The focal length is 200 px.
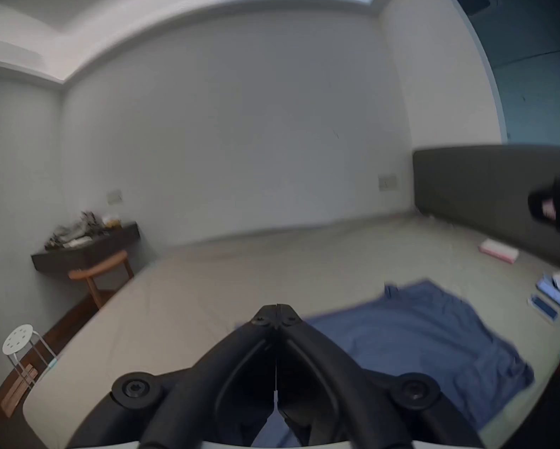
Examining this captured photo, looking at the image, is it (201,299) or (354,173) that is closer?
(201,299)

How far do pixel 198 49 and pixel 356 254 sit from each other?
1.782m

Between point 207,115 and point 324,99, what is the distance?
2.762ft

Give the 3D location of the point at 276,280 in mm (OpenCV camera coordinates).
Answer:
(-14, 230, 811)

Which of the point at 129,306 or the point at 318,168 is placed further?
the point at 318,168

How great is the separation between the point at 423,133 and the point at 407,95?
14.06 inches

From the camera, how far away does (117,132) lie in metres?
1.150

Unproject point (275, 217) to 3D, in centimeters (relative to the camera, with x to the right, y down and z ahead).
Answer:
(-3.2, -5.2, 141.1)

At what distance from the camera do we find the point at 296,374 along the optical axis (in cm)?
7.5

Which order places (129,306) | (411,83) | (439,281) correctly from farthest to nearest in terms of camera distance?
(411,83) > (129,306) > (439,281)

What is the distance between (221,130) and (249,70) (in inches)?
19.54

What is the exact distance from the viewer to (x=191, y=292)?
0.771m

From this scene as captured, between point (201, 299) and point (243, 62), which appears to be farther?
point (243, 62)

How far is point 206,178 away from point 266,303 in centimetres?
99.4

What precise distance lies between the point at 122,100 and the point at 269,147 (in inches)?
51.98

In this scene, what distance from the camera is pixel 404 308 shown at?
50.6cm

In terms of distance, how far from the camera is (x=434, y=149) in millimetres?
1066

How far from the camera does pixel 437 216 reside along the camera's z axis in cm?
117.0

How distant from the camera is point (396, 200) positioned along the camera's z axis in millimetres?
1443

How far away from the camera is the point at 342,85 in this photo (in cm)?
121.1

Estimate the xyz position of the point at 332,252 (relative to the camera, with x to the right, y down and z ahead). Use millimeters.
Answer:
(259, 142, 977)

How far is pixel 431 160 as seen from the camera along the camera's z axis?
3.680 ft

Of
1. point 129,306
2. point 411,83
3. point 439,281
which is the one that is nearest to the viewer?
point 439,281
